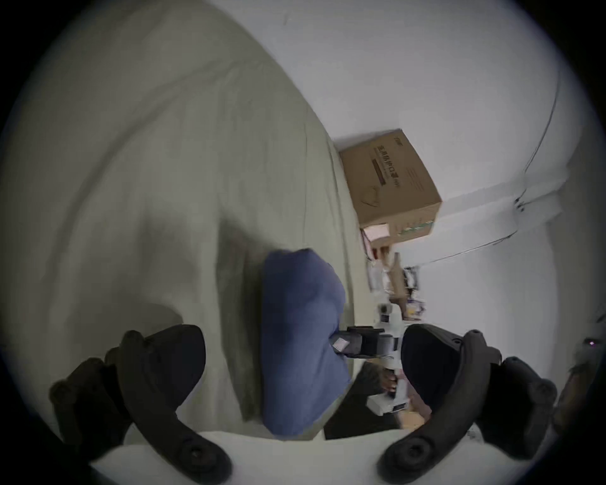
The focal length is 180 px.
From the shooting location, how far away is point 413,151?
2.930 ft

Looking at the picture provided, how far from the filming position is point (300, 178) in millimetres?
307

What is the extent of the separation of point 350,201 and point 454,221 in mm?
2482

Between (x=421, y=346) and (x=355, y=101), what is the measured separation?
1149mm

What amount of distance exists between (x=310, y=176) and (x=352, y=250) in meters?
0.303

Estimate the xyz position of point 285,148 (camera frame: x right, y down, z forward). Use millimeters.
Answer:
(-31, -165, 284)

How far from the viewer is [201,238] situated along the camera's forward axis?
11.1 cm

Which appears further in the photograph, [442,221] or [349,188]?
[442,221]

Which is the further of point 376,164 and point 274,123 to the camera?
point 376,164

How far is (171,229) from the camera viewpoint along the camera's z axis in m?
0.092

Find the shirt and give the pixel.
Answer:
[299, 334]

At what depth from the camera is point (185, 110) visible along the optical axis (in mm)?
109

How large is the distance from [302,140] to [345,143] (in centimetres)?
87.8

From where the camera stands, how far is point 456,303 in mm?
2246

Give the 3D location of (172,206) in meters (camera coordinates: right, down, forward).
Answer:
(-0.084, -0.023, 0.094)

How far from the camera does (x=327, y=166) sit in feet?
1.876

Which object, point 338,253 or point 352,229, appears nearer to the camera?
point 338,253

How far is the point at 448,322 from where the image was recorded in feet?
7.310
